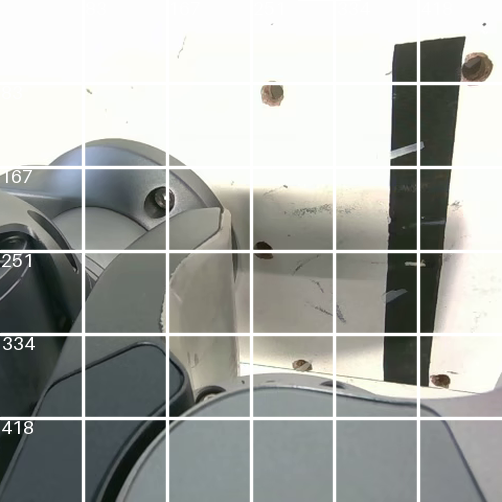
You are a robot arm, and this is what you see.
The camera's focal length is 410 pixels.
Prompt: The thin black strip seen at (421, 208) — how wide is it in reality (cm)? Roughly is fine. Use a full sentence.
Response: The physical width of the thin black strip seen at (421, 208) comes out to 2 cm.

